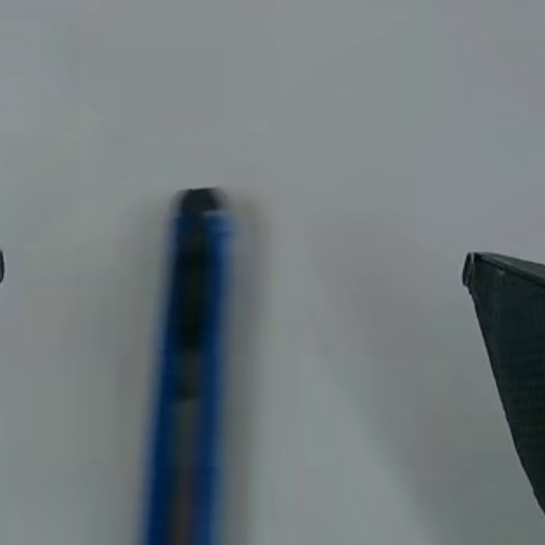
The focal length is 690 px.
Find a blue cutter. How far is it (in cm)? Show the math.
Location: (187, 407)
Edges: (154, 409), (219, 414)
Size in pixels = √((219 - 154)² + (414 - 409)²) = 65 px
Physical size ≈ 1.5 cm
Distance = focal length · physical size / size in pixels = 690 · 1.5 / 65 = 15.9 cm
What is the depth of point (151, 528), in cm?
14.2
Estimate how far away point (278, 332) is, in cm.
16.3
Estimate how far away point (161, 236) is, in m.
0.187
